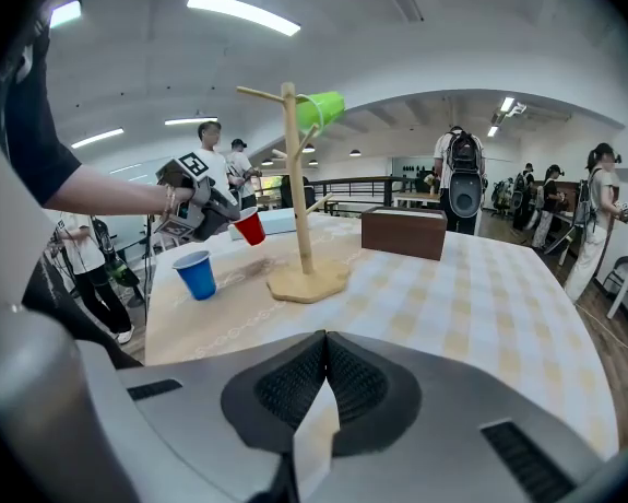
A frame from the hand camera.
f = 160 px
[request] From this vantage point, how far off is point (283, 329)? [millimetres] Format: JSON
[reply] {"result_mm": 203}
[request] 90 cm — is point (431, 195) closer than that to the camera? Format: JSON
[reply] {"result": false}
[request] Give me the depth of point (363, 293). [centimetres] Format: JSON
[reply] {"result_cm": 25.7}
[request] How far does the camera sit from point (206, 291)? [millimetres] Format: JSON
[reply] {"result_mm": 274}
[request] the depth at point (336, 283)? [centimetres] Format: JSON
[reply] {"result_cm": 27.8}
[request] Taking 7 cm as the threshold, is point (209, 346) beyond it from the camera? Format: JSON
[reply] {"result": true}
